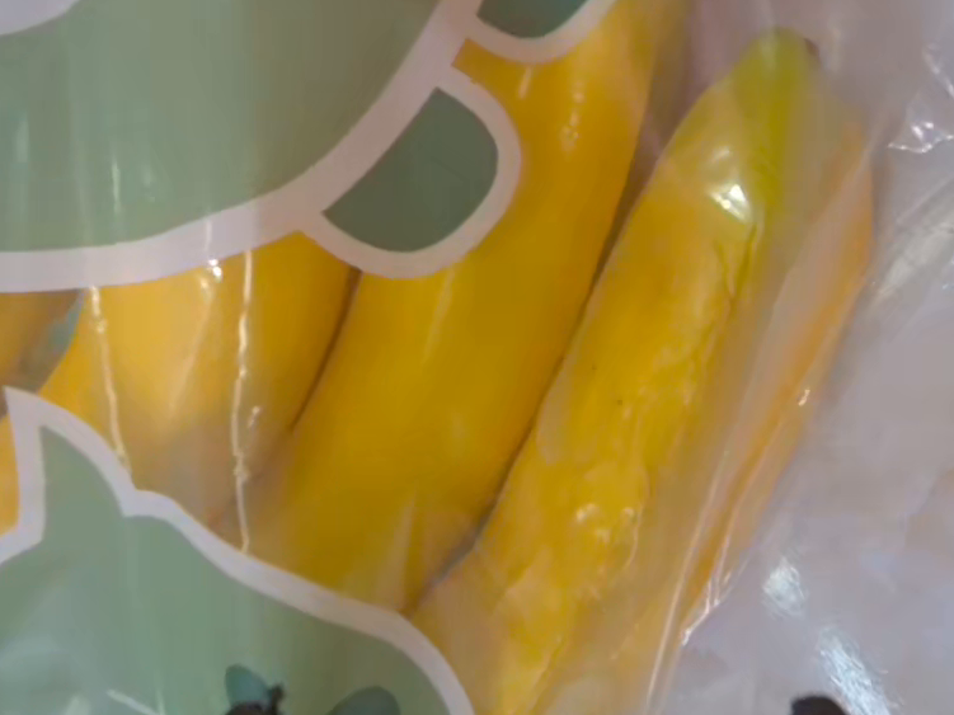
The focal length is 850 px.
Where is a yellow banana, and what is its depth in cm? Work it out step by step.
Pixel: (189, 365)
Edges: (126, 463), (248, 253)
Size in the image = sqrt((248 - 126)^2 + (463 - 253)^2) = 243 px
Physical size: about 3.2 cm
Depth = focal length * physical size / size in the image = 850 * 3.2 / 243 = 11.2 cm
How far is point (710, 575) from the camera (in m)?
0.195
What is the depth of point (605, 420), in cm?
15.8
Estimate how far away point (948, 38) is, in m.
0.162
